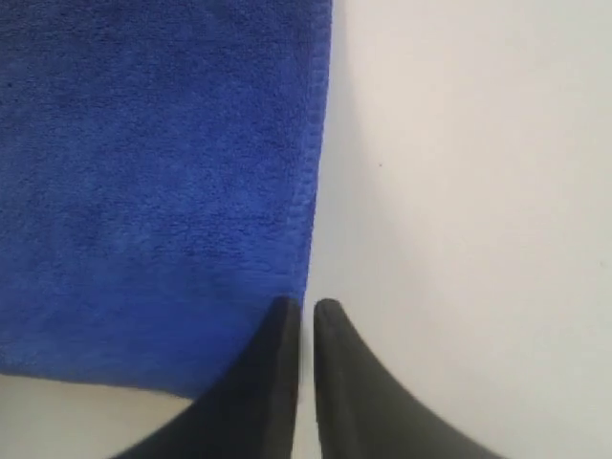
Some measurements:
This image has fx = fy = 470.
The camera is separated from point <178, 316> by 6 inches.
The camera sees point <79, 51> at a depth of 6 inches.
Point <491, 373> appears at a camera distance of 6 inches.
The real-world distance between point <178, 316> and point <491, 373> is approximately 4 inches.
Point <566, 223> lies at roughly 6 inches from the camera.
